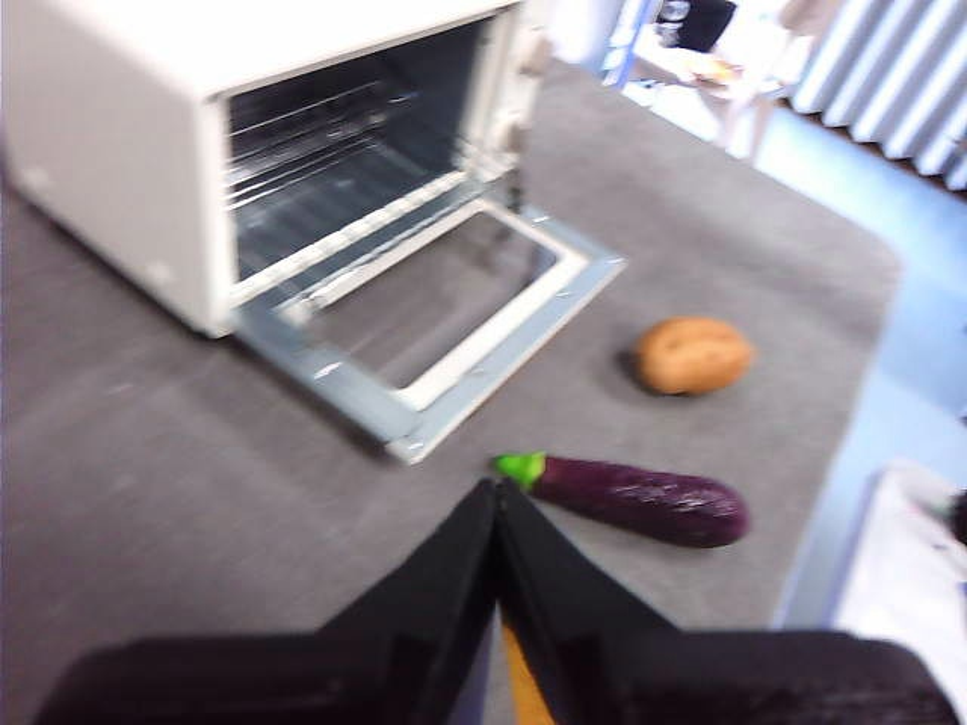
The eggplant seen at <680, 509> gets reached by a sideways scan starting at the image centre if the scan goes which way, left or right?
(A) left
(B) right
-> (B)
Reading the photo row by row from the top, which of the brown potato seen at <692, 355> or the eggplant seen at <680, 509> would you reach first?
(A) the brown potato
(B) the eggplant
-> (A)
